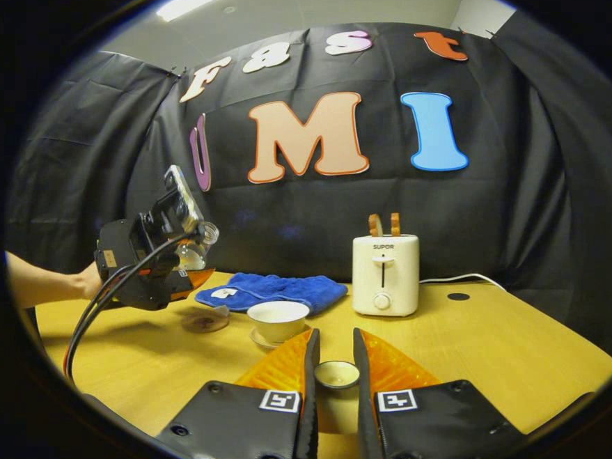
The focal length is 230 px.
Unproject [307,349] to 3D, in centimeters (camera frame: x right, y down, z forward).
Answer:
(-0.2, 7.7, 10.9)

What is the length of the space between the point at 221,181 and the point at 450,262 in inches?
32.89

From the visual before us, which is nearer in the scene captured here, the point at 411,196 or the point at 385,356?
the point at 385,356

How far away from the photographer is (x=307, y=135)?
630 mm

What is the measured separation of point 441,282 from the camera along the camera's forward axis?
1.835ft

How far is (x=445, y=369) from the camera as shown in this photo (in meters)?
0.18

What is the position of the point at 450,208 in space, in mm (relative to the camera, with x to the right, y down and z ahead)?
(390, -69, 508)

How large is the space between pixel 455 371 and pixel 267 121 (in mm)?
849

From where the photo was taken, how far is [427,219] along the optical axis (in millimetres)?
540

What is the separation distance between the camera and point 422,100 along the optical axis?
50.6cm

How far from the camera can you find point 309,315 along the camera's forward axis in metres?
0.41

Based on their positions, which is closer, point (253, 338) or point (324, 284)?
point (253, 338)

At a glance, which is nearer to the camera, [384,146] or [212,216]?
[384,146]

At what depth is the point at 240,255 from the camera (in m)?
0.79

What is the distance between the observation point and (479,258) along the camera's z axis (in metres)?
0.48

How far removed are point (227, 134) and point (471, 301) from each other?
39.07 inches

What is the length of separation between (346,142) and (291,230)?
35.2 centimetres

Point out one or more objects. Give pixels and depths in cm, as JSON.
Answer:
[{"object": "wooden table", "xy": [505, 347], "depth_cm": 16.6}, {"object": "teacup lid", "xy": [337, 374], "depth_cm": 9.7}, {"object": "round brown coaster", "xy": [204, 321], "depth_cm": 37.1}, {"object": "white toaster", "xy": [384, 274], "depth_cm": 37.2}, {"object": "blue towel", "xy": [272, 290], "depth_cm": 50.9}]
